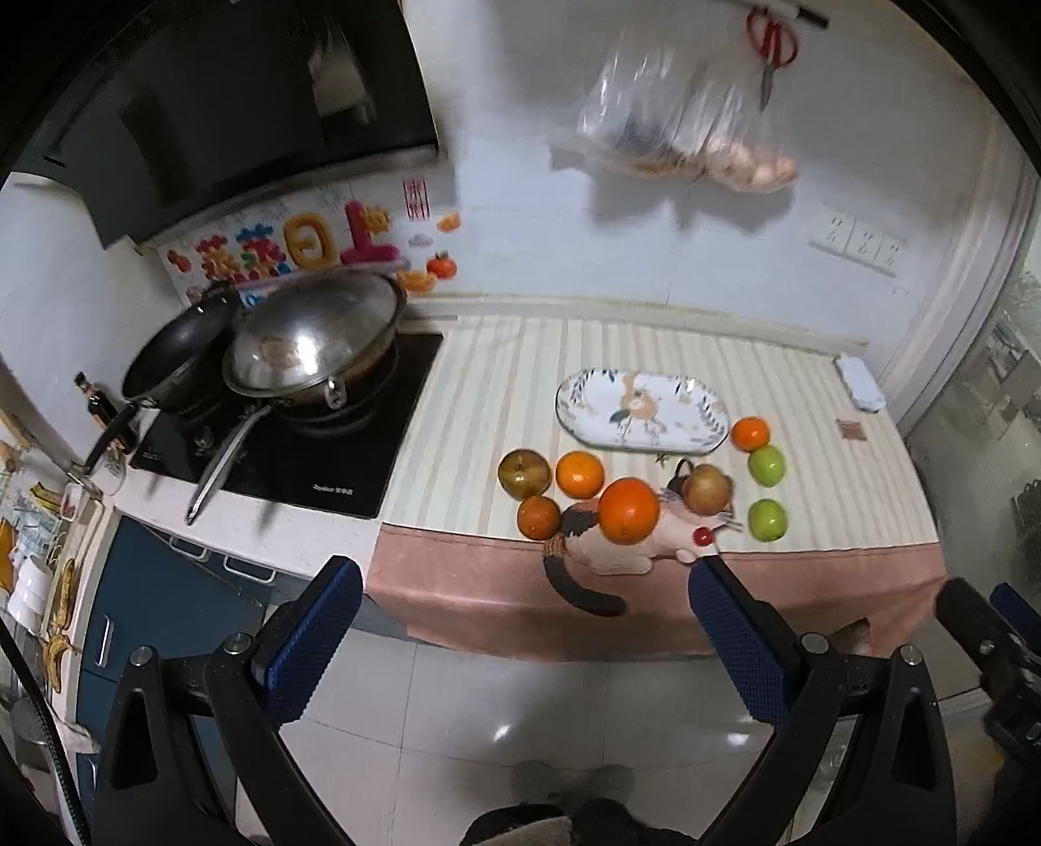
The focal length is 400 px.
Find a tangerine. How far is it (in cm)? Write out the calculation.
Position in the image: (626, 512)
Opposite edges: (629, 477), (629, 544)
Span in the image = 544 - 477 = 67 px
True span ≈ 8.1 cm
Depth = focal length · true span / span in the image = 400 · 8.1 / 67 = 48.4 cm
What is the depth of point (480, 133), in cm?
50.0
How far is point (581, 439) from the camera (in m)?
0.56
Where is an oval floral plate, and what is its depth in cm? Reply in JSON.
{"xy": [616, 409], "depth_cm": 61.8}
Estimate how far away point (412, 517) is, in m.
0.52
